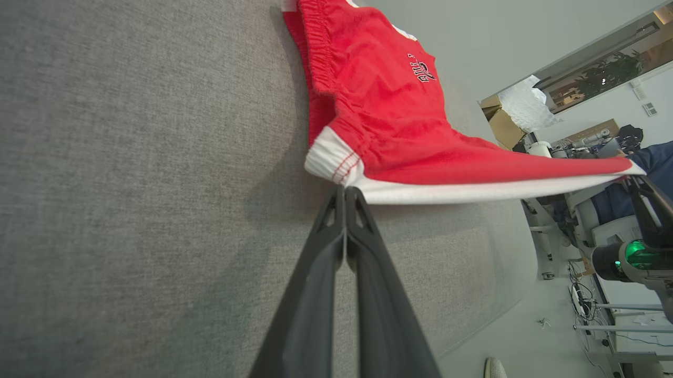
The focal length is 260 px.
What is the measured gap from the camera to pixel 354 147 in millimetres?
151

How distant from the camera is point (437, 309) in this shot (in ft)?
0.712

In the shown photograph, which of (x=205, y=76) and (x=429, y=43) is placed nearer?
(x=205, y=76)

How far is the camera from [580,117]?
227.5 centimetres

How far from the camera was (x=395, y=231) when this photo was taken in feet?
0.681

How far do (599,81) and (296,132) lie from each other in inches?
136.17

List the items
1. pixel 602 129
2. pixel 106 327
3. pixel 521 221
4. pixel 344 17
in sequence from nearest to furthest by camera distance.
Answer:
pixel 106 327
pixel 344 17
pixel 521 221
pixel 602 129

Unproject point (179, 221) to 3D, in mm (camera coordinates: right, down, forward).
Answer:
(-71, 19, 114)

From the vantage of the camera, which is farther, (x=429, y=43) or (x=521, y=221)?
(x=429, y=43)

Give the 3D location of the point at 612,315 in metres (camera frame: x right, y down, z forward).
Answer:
(2.050, 1.011, 1.762)

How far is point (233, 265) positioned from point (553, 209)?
1.886 meters

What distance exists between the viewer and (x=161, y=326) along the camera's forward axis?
99mm

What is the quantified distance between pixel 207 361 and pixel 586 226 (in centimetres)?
174.8

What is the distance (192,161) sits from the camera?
0.125m

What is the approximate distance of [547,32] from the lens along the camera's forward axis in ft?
2.469

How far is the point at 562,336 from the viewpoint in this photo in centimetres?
134.8

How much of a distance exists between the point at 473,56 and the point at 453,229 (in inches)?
30.09

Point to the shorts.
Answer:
(399,121)
